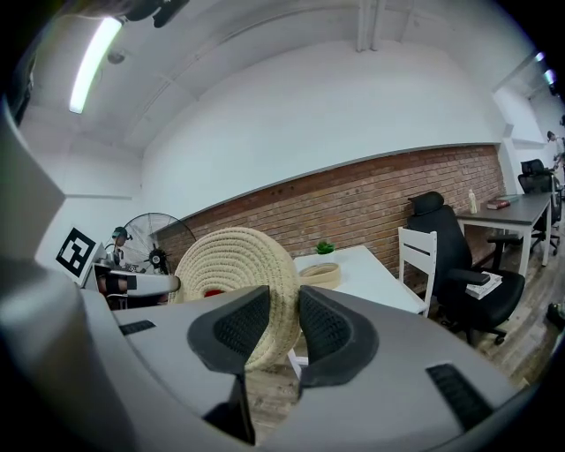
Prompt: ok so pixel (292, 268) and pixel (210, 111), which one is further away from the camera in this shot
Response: pixel (210, 111)

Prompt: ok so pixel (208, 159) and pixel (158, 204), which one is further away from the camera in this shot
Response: pixel (158, 204)

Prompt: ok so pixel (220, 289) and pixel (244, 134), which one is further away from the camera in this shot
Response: pixel (244, 134)

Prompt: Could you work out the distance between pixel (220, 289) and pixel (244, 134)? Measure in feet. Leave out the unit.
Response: 4.6

